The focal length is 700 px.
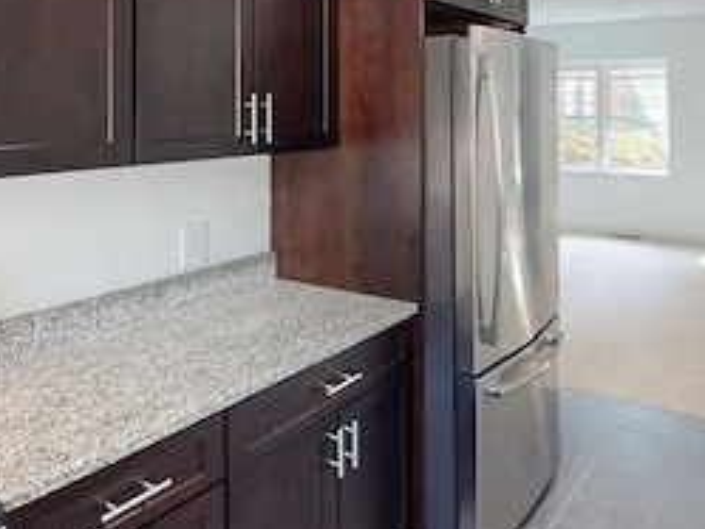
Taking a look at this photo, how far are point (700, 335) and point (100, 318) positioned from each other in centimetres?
408

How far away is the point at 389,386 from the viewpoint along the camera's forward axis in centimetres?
229

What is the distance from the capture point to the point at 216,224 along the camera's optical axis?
2.50m

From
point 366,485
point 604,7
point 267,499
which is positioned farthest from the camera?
point 604,7

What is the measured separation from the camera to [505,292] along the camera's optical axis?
91.8 inches

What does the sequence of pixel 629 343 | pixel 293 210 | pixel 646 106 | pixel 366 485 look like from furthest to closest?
pixel 646 106 → pixel 629 343 → pixel 293 210 → pixel 366 485

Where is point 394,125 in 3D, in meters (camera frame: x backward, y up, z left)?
(-2.28, 0.47, -0.15)

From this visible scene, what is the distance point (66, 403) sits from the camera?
1.64 metres

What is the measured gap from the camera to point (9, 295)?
1.93 meters

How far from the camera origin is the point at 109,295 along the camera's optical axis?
216 centimetres

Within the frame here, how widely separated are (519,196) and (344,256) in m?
0.65

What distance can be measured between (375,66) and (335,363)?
39.0 inches

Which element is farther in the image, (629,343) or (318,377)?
(629,343)

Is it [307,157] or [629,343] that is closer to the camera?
[307,157]

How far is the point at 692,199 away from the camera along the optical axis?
25.5 ft

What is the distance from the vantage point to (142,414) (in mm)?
1570

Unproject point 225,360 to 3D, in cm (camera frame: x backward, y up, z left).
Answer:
(-188, -24, 31)

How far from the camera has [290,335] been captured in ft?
6.82

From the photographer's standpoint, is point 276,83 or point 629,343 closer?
point 276,83

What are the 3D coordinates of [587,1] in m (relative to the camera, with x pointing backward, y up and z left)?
(-6.42, 2.60, -2.34)

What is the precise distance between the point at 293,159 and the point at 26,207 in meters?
0.95

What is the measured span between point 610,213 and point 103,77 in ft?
25.7

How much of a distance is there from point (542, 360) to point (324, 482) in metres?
1.00
